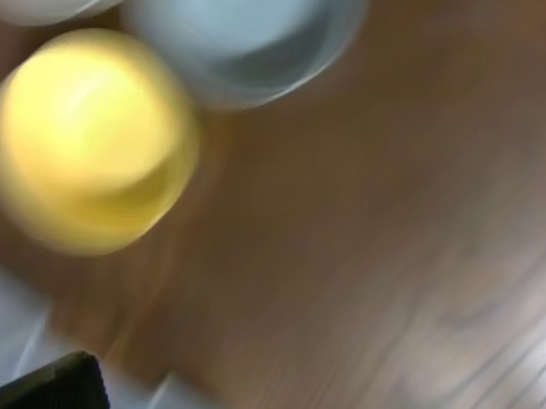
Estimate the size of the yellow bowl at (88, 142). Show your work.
True size: about 11.9 cm
Edges: (16, 70), (161, 215)
Size in the image = sqrt((161 - 16)^2 + (215 - 70)^2) = 205 px
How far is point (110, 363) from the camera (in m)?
0.379
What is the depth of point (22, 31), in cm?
33.1
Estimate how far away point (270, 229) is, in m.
0.342
